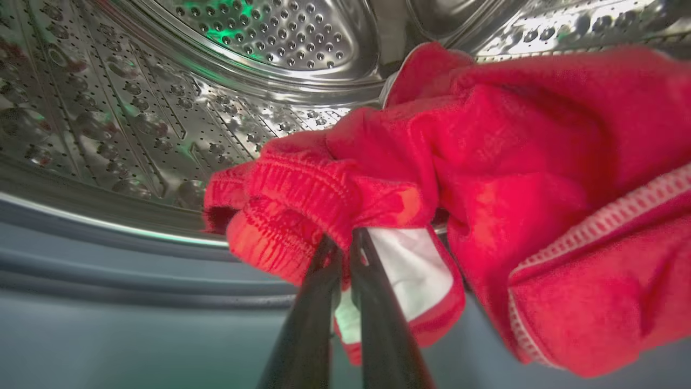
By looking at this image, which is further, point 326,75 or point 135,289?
point 326,75

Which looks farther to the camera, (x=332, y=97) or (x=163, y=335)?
(x=332, y=97)

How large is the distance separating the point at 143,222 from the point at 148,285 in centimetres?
3.7

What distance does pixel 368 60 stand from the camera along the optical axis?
334 mm

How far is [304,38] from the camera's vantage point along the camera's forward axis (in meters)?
0.319

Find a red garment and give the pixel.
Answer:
(335, 188)

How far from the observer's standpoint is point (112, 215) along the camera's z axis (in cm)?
13.0

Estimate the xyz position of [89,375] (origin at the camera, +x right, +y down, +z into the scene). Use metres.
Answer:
(-0.095, 0.061, 0.091)

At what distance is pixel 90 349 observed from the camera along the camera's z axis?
3.76 inches

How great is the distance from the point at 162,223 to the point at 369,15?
1.018 feet

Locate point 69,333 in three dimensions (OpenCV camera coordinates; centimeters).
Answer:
(-10.8, 4.8, 9.5)

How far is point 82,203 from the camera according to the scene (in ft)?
0.415

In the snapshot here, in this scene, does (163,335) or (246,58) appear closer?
(163,335)

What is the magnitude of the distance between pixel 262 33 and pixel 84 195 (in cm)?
28.0

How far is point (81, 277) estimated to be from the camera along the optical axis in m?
0.108

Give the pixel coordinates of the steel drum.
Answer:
(162,108)

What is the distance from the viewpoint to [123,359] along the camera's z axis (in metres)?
0.099

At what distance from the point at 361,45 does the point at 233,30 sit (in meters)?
0.158

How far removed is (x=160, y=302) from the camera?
0.116 m
